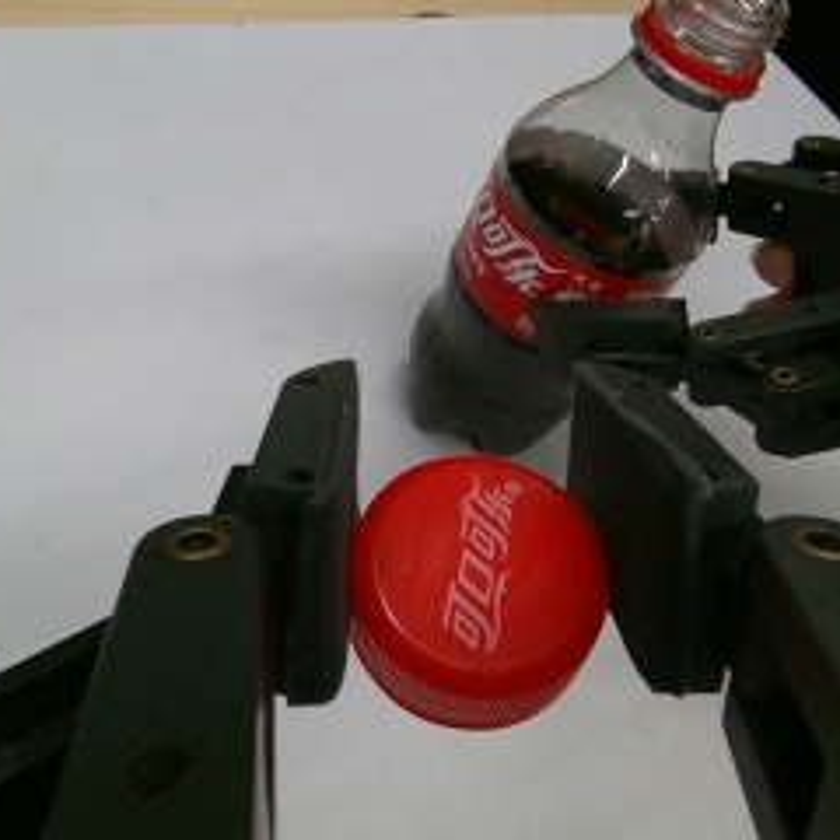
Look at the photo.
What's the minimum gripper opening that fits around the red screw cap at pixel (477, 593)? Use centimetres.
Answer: 3.0 cm.
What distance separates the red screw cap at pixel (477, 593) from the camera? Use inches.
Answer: 3.3 in.
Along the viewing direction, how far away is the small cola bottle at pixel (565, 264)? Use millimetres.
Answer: 201 mm.
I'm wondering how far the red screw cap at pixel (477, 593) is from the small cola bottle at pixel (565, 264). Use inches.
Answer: 5.3 in.
